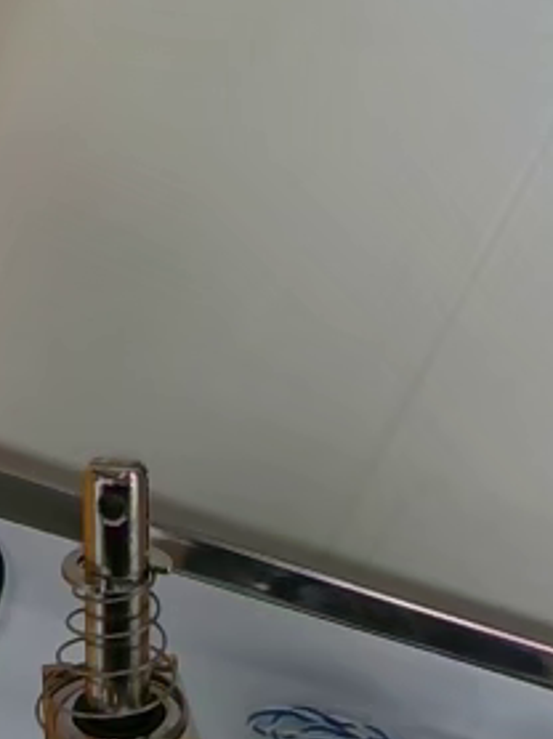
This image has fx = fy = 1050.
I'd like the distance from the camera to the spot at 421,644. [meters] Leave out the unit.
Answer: 0.322
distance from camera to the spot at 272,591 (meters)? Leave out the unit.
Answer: 0.289
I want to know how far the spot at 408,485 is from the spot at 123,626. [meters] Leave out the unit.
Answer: 0.232
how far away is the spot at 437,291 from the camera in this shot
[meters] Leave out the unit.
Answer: 0.312
